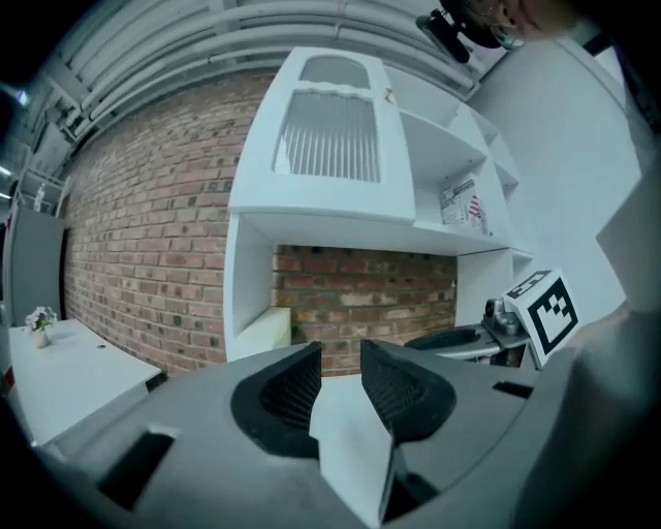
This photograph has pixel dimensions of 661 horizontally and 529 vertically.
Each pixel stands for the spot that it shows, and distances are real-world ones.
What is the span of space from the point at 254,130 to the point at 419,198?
586mm

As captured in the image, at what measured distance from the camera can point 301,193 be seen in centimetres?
21.3

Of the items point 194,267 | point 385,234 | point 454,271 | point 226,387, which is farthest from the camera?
point 454,271

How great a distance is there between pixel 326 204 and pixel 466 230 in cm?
31.2

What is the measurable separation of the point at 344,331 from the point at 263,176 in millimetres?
517

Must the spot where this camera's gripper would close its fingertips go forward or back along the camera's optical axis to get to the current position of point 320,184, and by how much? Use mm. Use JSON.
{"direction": "forward", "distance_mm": 108}

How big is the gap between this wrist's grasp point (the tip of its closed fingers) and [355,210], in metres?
0.18

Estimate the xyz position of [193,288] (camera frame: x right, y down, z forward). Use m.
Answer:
(-0.520, 0.089, 0.457)

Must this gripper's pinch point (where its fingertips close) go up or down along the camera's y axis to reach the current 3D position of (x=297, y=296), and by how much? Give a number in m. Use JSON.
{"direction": "down", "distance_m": 0.053}

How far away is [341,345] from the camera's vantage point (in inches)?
20.87

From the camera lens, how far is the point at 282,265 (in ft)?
1.69

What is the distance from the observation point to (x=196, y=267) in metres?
0.46

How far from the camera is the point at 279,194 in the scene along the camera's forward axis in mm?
208

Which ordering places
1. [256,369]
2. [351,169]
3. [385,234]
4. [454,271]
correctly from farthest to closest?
[454,271] > [385,234] > [351,169] > [256,369]

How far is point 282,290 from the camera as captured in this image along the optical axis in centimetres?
51.0

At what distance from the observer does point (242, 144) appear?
51.3 cm

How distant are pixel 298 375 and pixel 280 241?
0.38 m

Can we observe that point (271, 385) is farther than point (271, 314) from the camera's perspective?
No

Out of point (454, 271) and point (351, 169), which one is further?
point (454, 271)

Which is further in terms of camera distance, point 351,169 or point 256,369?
point 351,169

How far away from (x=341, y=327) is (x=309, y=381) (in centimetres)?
46.7

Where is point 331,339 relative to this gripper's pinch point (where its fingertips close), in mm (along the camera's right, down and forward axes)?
(-23, 213, 416)

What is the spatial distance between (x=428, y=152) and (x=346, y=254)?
0.46m

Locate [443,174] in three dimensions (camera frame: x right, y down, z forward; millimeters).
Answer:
(434, -364, 502)

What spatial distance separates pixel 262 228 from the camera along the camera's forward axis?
296mm

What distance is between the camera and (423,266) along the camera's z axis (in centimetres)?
60.3

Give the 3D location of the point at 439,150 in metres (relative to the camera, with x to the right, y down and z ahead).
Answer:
(0.341, -0.375, 0.388)
